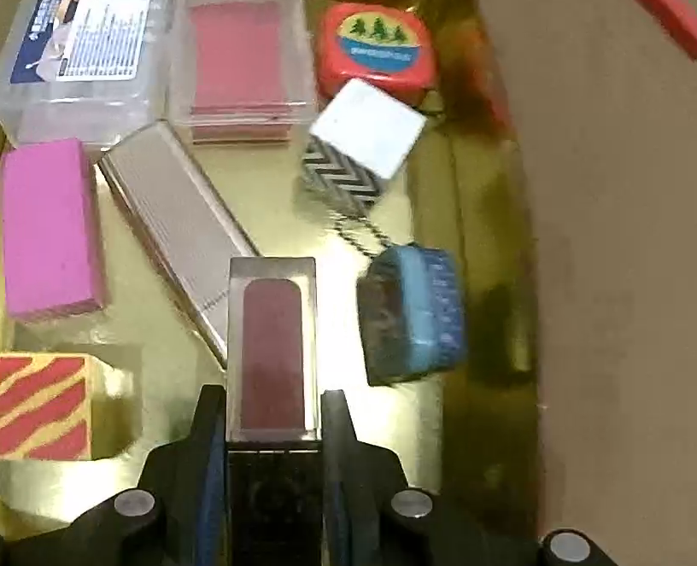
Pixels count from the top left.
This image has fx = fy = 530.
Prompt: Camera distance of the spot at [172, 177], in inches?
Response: The depth is 5.8 in.

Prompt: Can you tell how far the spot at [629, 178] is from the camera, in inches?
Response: 7.6 in from the camera.

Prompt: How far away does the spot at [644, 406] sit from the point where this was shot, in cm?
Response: Close to 16.8 cm.

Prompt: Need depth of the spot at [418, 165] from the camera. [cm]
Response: Close to 17.8 cm.

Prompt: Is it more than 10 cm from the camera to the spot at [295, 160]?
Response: Yes.

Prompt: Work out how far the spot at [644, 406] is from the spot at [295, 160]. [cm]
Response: That's roughly 15.4 cm.

